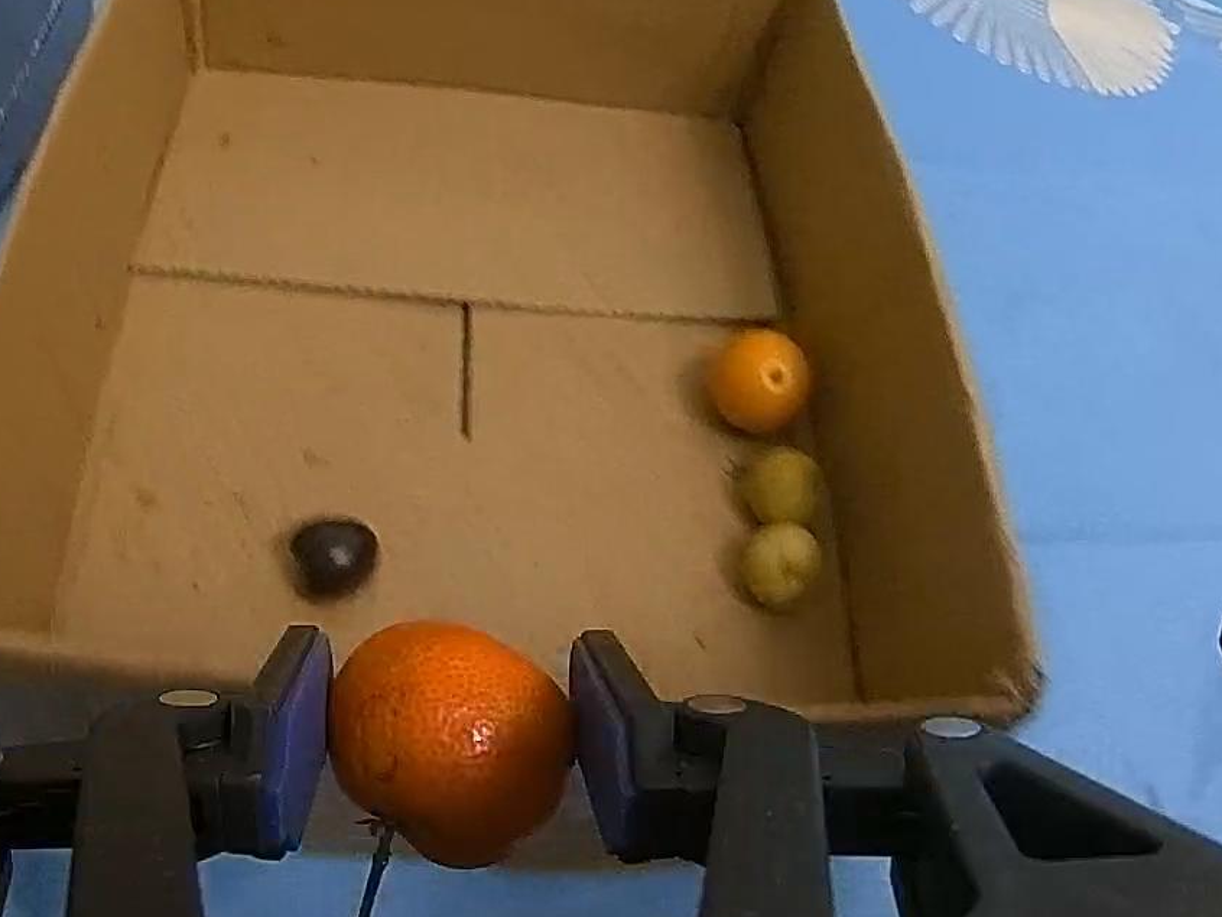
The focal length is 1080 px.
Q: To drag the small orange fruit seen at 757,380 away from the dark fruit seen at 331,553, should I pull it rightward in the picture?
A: Yes.
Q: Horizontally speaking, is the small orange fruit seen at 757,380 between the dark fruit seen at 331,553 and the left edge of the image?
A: No.
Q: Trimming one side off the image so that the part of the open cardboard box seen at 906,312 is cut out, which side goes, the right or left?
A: Right.
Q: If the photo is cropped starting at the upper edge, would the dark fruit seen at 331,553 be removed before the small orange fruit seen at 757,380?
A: No.
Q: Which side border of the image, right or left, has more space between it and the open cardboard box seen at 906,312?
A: Left.
